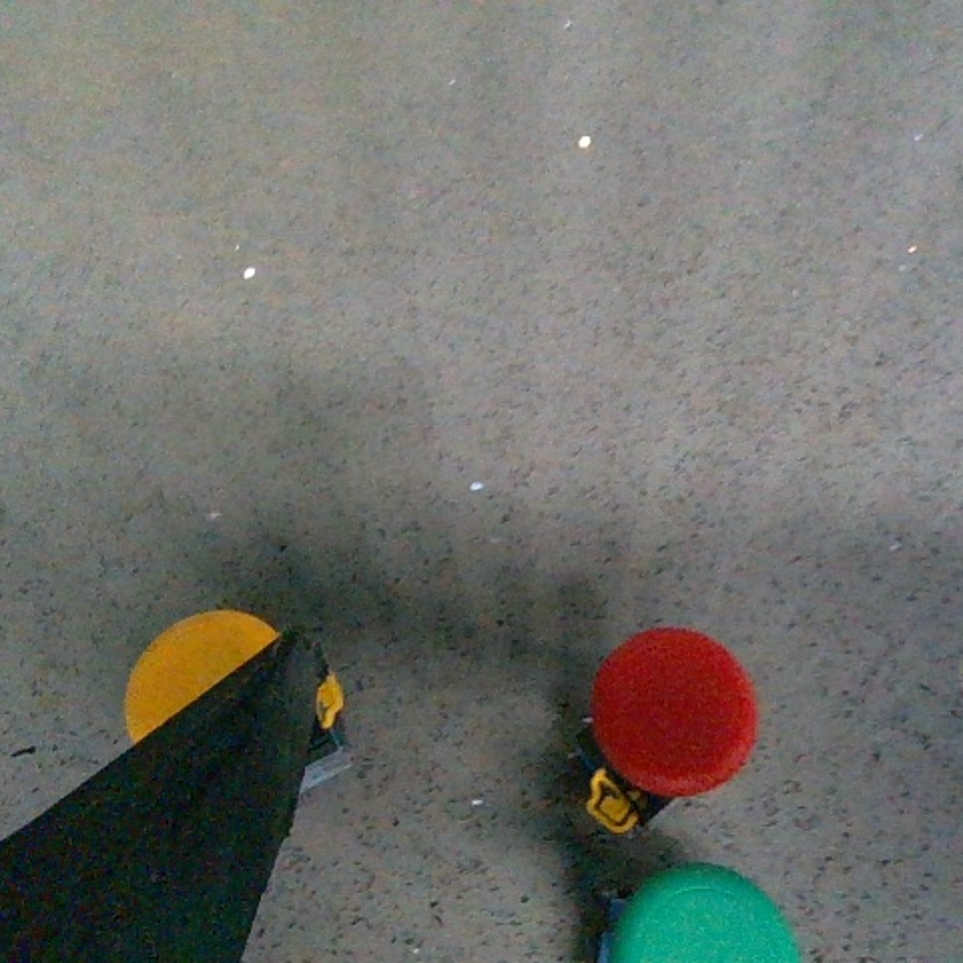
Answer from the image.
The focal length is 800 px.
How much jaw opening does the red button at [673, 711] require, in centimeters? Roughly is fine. 4 cm
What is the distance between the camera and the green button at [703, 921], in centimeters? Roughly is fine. 15 cm
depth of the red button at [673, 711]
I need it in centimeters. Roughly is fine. 17 cm
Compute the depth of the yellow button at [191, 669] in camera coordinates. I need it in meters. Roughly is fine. 0.18 m
